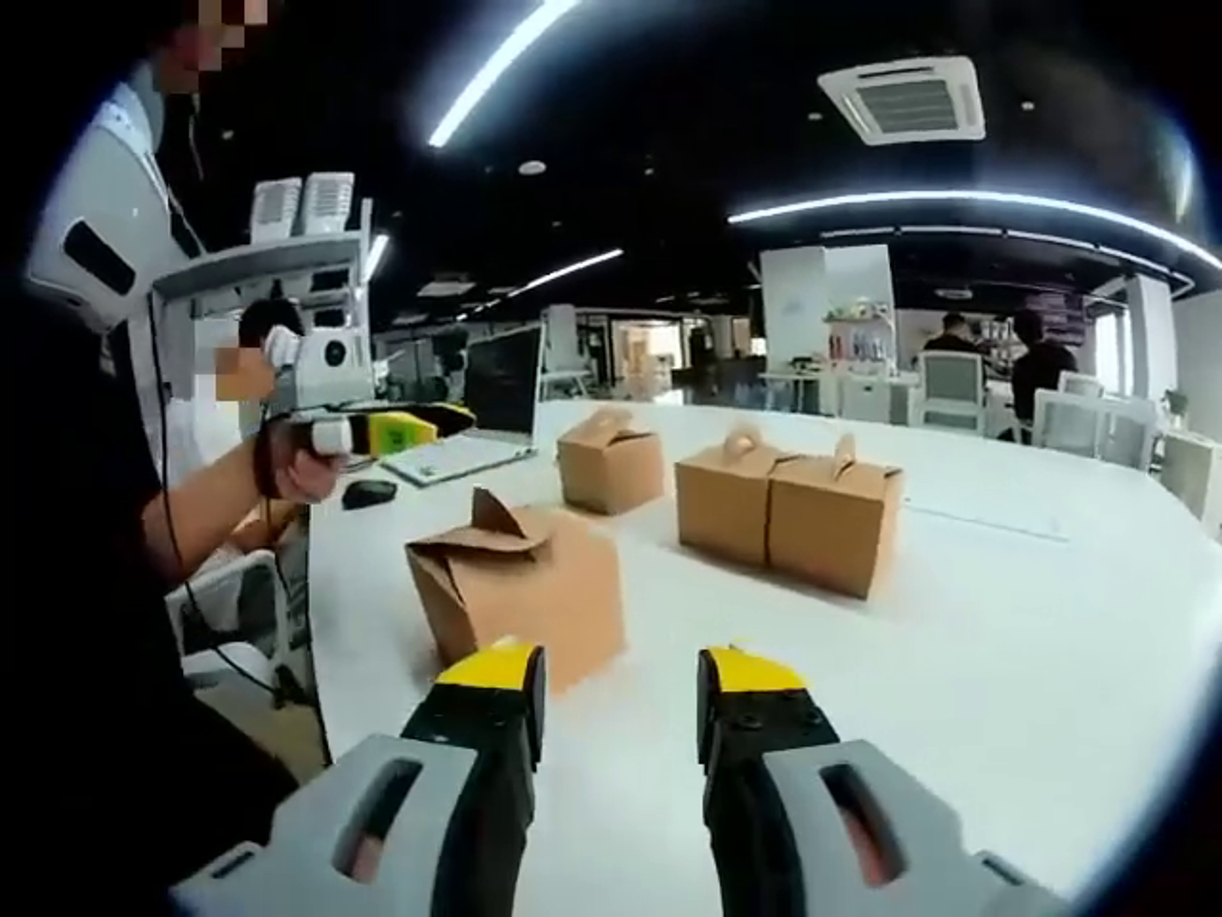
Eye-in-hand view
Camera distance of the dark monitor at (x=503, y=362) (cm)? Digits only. 86.6
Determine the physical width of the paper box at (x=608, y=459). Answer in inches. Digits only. 5.1
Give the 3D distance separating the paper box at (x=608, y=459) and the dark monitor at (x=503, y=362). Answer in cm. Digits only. 53.1
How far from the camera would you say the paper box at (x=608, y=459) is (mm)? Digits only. 455
